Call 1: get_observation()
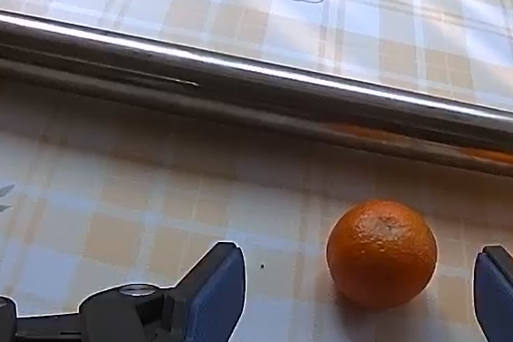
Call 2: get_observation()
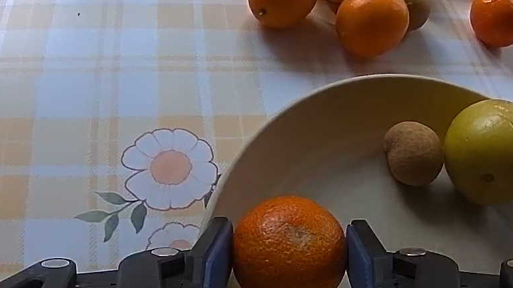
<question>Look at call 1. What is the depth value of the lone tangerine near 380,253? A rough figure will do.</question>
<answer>22 cm.</answer>
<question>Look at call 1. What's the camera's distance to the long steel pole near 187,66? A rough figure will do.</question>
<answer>26 cm.</answer>
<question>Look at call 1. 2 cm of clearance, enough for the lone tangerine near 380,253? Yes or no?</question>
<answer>No.</answer>
